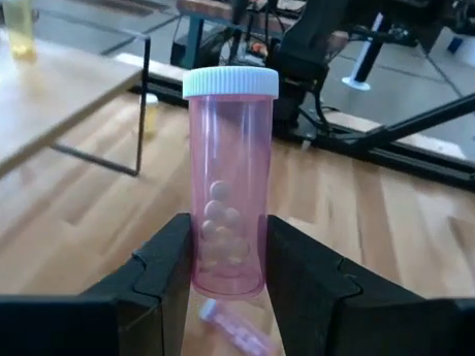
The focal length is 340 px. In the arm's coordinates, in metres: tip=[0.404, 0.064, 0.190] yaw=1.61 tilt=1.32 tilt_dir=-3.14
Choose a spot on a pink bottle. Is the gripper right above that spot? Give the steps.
Pink bottle: pixel (229, 181)
Spot straight below the gripper: (232, 231)
Gap right in the picture ~ -0.005 m
Gap up in the picture ~ -0.006 m (measured parallel to the ground, though from here the point appears above the landing spot)
Picture right, in the arm's axes = (cos(yaw), sin(yaw)) = (cos(1.61), sin(1.61)) = (-0.039, 0.999)
Picture up, in the arm's axes = (-sin(yaw), cos(yaw)) = (-0.999, -0.039)
Move = gap right * picture right + gap up * picture up = -0.005 * (-0.039, 0.999) + (-0.006) * (-0.999, -0.039) = (0.006, -0.005) m
New position = tip + move = (0.404, 0.064) + (0.006, -0.005) = (0.410, 0.059) m
Distance to move = sqrt(0.006**2 + (-0.005)**2) = 0.008 m
Lined up (within 0.02 m)? 0.008 < 0.02, so yes
